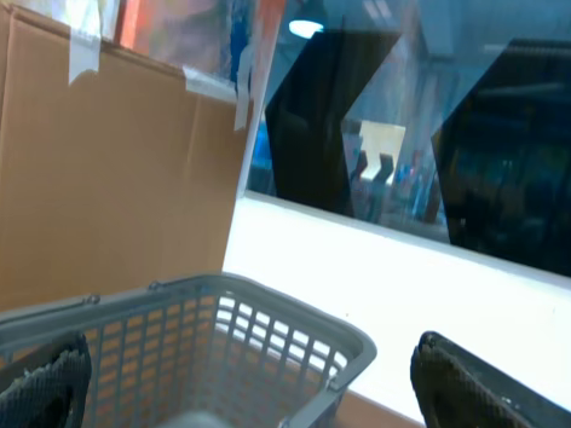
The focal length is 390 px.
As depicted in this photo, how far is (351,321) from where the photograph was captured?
3.003 ft

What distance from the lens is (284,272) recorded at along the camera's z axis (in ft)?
3.200

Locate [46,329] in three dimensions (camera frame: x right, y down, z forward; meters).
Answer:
(-0.256, 0.124, 0.396)

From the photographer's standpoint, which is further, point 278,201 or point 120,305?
point 278,201

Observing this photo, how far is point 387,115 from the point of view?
0.886m

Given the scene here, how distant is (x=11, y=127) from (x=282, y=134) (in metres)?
0.633

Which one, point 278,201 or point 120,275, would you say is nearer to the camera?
point 120,275

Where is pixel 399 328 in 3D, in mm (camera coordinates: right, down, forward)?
(244, 247, 873)

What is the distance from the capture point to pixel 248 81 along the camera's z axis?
92.0 cm

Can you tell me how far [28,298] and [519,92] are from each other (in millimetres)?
934

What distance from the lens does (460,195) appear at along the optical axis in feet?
2.769

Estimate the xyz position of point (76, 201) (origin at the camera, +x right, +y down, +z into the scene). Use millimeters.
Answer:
(-322, -20, 577)

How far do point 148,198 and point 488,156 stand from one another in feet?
2.203

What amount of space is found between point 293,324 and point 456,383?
0.536 meters

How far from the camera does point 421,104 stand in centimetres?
85.7

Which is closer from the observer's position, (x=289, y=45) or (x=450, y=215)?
(x=450, y=215)

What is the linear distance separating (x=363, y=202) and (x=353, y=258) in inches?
5.09

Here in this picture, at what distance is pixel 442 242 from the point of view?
0.864 metres

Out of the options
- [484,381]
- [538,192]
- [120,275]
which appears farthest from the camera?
[538,192]

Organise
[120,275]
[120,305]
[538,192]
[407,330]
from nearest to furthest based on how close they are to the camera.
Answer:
[120,305], [120,275], [538,192], [407,330]

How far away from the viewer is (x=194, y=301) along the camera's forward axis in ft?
2.039

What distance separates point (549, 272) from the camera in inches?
31.16

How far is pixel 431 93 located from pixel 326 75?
237 millimetres
